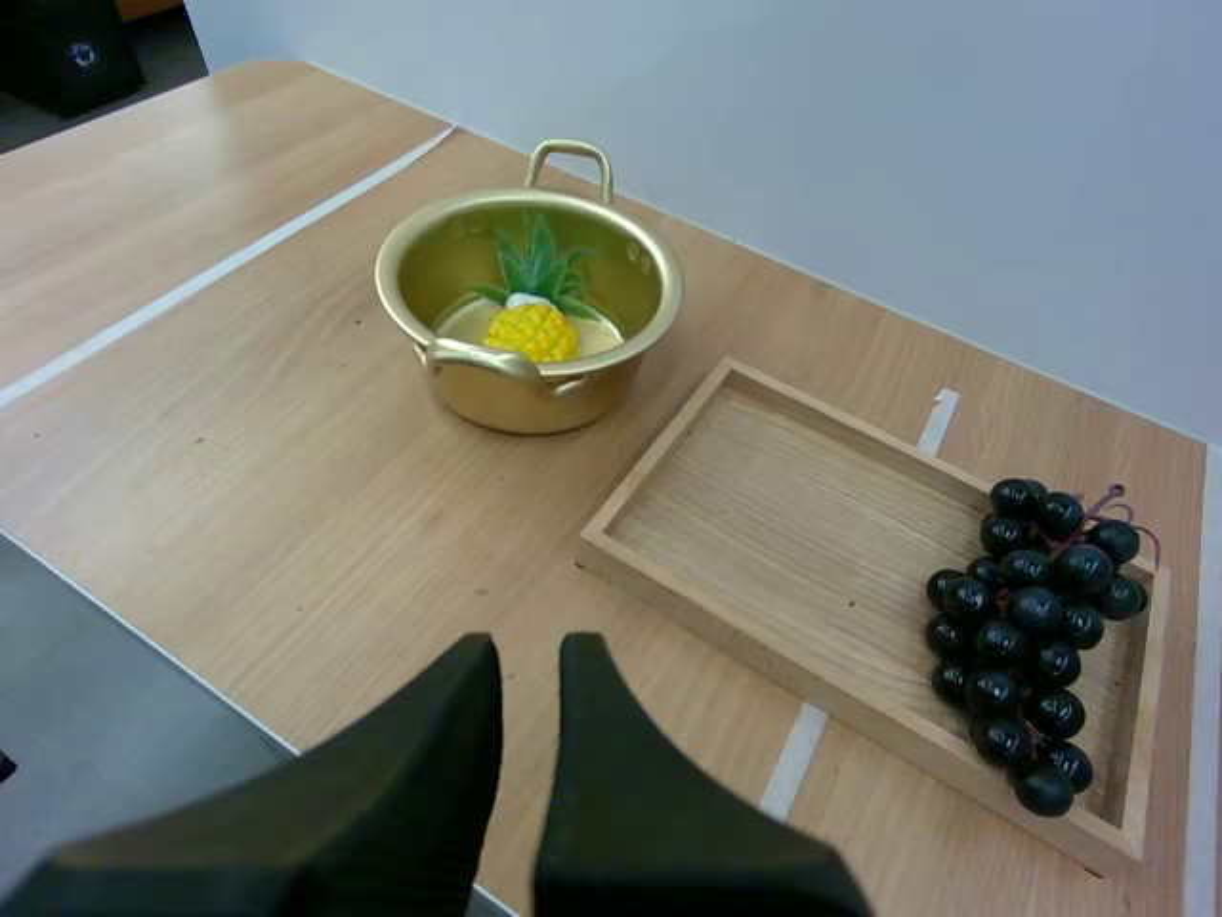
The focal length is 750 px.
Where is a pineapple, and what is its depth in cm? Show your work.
Location: (541, 291)
Endpoints: (481, 295), (583, 283)
Size in the image = sqrt((583 - 481)^2 + (295 - 283)^2) = 103 px
Physical size: about 6.4 cm
Depth = focal length * physical size / size in the image = 750 * 6.4 / 103 = 46.6 cm
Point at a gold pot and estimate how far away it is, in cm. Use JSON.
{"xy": [440, 253], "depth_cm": 44.3}
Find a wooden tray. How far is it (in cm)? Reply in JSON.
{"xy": [783, 526], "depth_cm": 39.0}
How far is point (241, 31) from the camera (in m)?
0.701
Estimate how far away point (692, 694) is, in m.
0.335
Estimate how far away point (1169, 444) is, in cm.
47.2
